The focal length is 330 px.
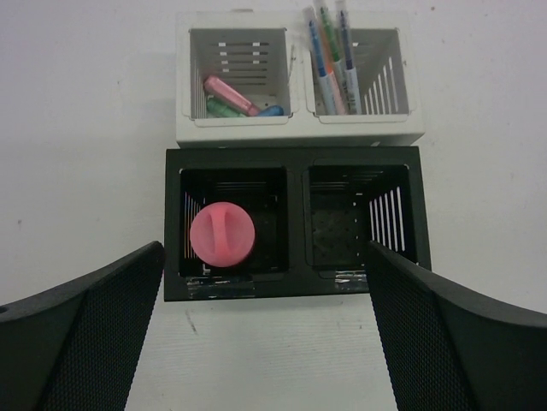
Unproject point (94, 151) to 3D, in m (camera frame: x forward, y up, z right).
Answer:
(0.365, 0.063, -0.204)

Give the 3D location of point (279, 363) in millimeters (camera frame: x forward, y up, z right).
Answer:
(342, -160, 0)

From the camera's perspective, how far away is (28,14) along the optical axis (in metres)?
0.386

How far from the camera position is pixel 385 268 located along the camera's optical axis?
0.121 m

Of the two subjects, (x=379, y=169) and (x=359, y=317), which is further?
(x=359, y=317)

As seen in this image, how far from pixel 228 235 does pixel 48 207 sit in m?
0.262

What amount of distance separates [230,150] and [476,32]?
1.265 feet

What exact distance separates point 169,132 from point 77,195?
0.120 metres

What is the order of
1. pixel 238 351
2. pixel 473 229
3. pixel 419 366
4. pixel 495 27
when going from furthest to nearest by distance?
pixel 495 27
pixel 473 229
pixel 238 351
pixel 419 366

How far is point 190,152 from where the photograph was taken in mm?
237

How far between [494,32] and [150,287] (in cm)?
50.8

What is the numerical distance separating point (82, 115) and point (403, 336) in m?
0.399

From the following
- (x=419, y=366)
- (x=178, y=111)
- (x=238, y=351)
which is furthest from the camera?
(x=238, y=351)

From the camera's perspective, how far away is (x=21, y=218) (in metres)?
0.349

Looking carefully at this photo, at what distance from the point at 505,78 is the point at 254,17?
0.341 metres

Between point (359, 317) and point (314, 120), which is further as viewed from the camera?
point (359, 317)

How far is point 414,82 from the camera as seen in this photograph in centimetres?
25.9

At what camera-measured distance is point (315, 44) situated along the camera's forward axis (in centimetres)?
25.2

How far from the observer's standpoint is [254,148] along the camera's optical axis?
241 mm

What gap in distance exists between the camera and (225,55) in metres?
0.287

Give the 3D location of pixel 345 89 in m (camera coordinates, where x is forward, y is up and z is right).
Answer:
(0.300, 0.107, 0.060)

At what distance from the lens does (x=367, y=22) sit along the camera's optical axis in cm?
26.6

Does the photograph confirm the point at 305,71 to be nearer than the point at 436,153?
Yes
